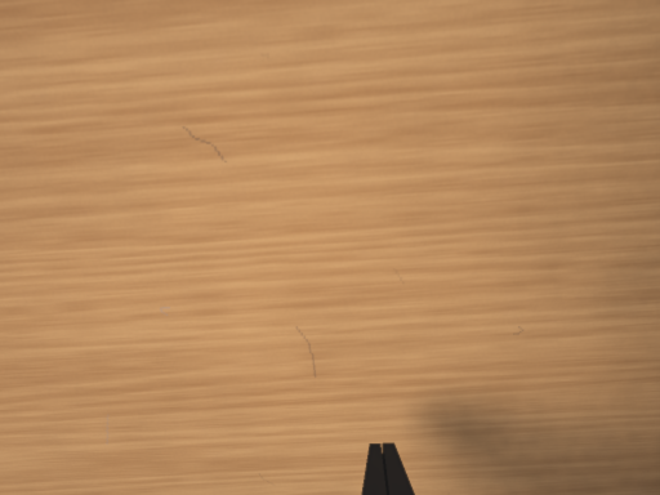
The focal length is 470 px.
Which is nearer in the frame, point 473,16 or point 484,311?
point 473,16

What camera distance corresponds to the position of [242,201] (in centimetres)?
11.6

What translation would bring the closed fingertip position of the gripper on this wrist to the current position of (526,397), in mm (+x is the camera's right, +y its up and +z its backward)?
(47, 9, -22)

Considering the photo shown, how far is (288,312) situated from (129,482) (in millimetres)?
92

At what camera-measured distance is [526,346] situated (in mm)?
135

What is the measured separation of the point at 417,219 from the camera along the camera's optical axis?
0.118 m

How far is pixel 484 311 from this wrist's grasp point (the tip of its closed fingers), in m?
0.048

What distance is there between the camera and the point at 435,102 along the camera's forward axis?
0.344 ft

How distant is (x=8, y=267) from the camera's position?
0.125m

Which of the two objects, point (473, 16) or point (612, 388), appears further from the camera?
point (612, 388)

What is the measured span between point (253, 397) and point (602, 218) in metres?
0.109

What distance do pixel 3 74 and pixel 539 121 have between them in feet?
0.391

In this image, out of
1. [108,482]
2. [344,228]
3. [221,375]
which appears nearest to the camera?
[344,228]

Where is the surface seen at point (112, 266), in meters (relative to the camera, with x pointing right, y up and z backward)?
(-0.057, -0.005, -0.124)

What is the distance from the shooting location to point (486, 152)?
11.0 cm

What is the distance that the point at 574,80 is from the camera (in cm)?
10.3

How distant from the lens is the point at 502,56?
0.330ft

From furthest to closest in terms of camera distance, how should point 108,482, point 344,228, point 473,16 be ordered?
point 108,482, point 344,228, point 473,16

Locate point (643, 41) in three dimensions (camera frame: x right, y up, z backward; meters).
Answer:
(0.066, 0.043, -0.099)

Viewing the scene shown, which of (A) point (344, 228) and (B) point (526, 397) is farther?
(B) point (526, 397)

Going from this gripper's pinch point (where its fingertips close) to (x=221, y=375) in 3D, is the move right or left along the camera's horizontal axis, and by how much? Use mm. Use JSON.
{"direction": "left", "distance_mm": 46}

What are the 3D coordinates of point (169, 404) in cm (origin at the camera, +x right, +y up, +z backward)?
(-5.0, -4.9, -14.6)

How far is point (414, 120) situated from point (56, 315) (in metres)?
0.110

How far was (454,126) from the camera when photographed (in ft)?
0.352

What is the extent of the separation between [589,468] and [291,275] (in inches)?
4.82

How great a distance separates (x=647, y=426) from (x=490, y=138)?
0.111 meters

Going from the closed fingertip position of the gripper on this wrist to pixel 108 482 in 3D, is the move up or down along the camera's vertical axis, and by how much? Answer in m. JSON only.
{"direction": "down", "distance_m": 0.027}
